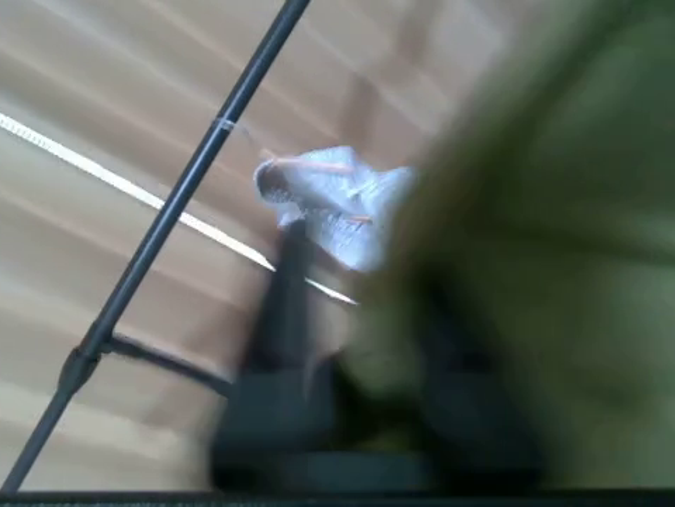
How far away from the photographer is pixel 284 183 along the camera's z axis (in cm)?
56.0

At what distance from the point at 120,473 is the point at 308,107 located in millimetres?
805

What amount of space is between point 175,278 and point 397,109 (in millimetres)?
522

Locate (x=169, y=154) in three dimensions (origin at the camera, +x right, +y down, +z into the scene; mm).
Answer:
(-281, -164, 743)

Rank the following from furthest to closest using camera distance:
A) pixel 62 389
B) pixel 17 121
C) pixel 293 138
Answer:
pixel 293 138
pixel 17 121
pixel 62 389

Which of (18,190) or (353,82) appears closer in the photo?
(18,190)

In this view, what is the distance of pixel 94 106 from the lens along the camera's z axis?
26.65 inches

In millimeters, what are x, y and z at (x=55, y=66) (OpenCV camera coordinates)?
(-410, -270, 638)

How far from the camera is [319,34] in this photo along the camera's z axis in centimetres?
77.5

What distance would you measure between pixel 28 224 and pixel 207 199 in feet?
0.914

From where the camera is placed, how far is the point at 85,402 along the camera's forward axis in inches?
31.35

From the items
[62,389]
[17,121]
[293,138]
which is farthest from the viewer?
[293,138]

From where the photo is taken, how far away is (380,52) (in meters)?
0.831

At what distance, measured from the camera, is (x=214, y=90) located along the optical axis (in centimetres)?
73.8

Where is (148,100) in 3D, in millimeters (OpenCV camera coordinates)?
(-300, -240, 703)

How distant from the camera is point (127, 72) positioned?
0.678m

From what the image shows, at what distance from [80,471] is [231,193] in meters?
0.619

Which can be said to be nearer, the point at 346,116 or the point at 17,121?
the point at 17,121

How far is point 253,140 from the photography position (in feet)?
2.585

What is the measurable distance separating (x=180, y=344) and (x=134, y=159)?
0.338 meters

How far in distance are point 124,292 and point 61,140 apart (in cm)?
32.9

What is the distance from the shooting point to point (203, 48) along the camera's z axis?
710 mm

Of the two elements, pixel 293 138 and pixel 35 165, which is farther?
pixel 293 138
